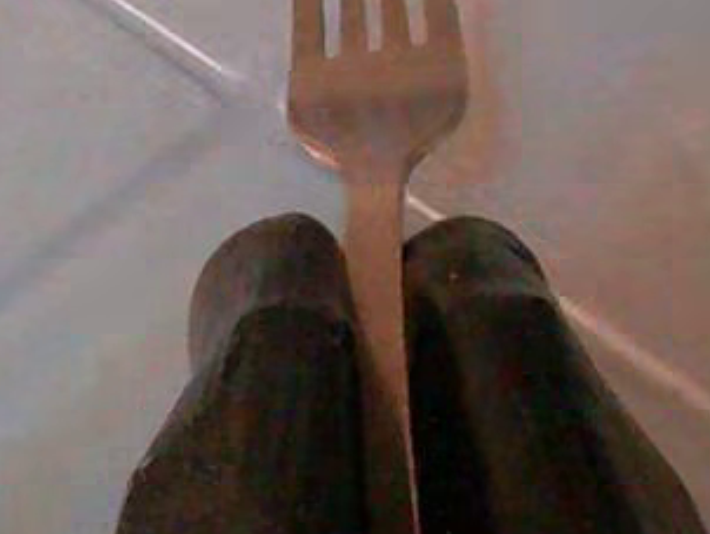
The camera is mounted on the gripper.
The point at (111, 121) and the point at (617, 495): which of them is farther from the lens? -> point at (111, 121)
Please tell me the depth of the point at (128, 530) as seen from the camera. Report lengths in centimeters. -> 6.4
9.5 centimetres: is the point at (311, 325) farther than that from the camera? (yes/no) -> no
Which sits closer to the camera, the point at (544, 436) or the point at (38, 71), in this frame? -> point at (544, 436)
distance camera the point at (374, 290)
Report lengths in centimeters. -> 9.1
